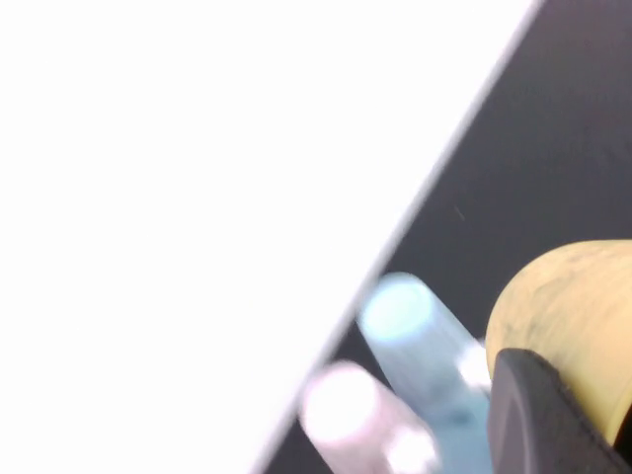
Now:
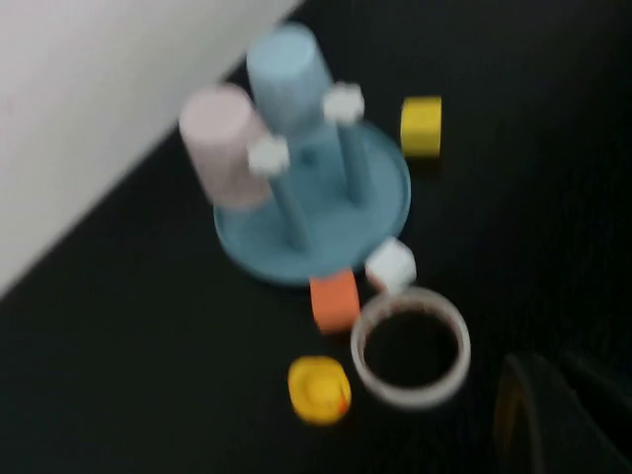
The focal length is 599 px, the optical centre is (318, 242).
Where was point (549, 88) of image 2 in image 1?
out of view
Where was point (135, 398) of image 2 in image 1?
out of view
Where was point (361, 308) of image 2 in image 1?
out of view
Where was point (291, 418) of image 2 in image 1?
out of view
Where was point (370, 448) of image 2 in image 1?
out of view
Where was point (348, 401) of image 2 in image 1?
out of view
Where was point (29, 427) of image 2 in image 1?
out of view
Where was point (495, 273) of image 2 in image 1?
out of view
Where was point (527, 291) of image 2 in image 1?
out of view
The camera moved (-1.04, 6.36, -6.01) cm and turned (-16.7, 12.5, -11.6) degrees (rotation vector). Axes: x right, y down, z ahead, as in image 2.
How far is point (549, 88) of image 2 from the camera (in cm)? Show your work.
Match in image 1: out of view, so can't triangulate
Estimated depth ≈ 66.4 cm
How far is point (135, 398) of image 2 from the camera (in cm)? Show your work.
Match in image 1: out of view, so can't triangulate
Estimated depth ≈ 55.8 cm
